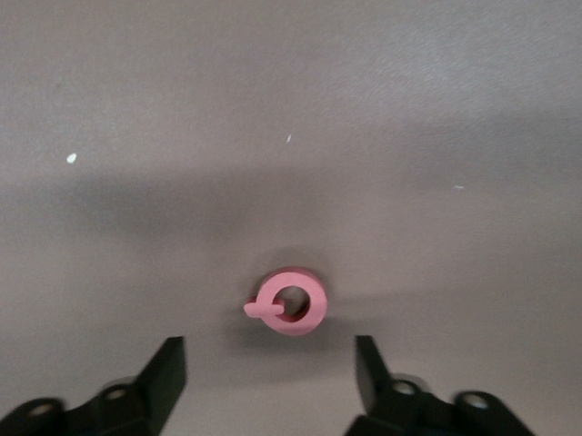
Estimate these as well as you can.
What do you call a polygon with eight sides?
An octagon.
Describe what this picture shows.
A pink ring-shaped piece with a short bar across one side, like a letter Q, lies on a plain greyish surface in front of two black gripper fingers.
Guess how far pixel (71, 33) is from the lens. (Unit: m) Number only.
0.149
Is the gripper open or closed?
It is open.
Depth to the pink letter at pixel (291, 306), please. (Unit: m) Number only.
0.171
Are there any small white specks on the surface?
Yes, a few.
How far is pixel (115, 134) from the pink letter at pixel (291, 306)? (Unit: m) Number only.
0.114
